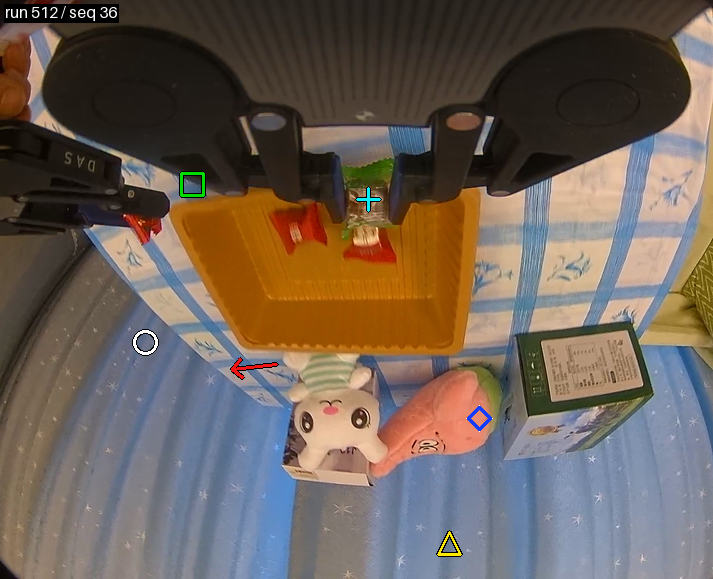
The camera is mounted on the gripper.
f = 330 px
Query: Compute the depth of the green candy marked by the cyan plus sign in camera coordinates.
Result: ~13.9 centimetres.
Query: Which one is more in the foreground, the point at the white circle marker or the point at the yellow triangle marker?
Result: The point at the yellow triangle marker.
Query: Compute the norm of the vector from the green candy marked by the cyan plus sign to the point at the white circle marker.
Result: ~105.3 centimetres.
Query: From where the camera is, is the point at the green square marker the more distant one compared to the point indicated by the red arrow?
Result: No.
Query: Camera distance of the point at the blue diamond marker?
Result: ~46.6 centimetres.
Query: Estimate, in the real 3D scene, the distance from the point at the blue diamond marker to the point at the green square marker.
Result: ~50.3 centimetres.
